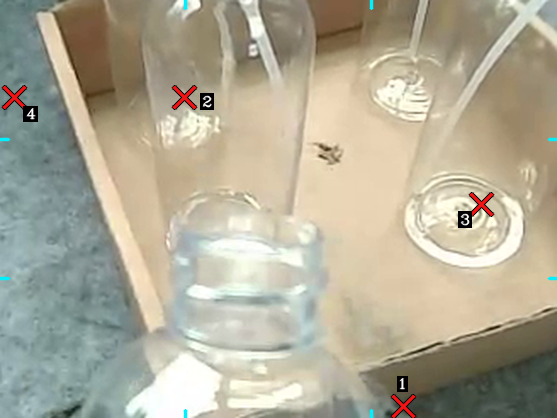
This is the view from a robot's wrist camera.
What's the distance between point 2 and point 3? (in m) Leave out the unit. 0.105
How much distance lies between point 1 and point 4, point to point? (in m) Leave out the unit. 0.183
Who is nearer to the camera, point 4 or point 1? point 1
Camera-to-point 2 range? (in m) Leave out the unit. 0.185
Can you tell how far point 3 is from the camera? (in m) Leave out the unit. 0.242
